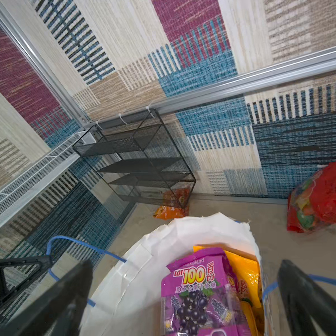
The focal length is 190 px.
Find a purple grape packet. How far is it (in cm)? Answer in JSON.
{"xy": [198, 293], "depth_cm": 31.2}
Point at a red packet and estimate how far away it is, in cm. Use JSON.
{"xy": [320, 197], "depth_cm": 41.8}
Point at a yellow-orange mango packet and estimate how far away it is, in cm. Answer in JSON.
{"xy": [244, 273], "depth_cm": 32.6}
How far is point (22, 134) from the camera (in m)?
0.63
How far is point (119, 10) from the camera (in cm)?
44.2
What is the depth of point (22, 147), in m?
0.63
